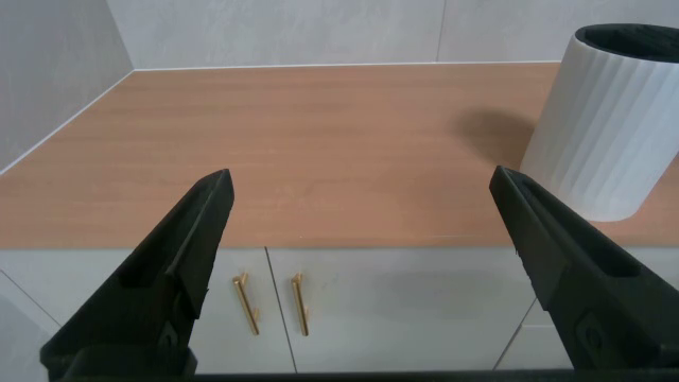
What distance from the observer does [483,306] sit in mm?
558

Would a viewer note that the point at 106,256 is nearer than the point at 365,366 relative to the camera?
Yes

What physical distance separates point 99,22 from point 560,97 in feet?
3.047

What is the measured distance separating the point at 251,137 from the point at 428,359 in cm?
56.0

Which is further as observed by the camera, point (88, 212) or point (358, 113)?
point (358, 113)

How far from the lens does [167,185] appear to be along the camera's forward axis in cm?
51.6

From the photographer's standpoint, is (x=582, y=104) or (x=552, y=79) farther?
(x=552, y=79)

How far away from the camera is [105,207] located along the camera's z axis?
481 mm

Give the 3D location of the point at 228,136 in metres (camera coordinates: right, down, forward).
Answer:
(-0.197, -0.109, 0.627)

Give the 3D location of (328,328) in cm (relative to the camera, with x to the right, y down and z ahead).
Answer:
(-1.6, 23.4, 61.3)

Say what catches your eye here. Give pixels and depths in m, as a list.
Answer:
- holder (610,117): 0.371 m

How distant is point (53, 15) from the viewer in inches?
26.04

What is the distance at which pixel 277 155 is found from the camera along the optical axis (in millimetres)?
573

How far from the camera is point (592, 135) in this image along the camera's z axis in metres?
0.390

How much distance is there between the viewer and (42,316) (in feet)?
1.901

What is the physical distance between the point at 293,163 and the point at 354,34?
478 mm

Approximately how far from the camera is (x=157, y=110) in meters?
0.718

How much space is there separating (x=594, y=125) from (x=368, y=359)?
0.571 meters
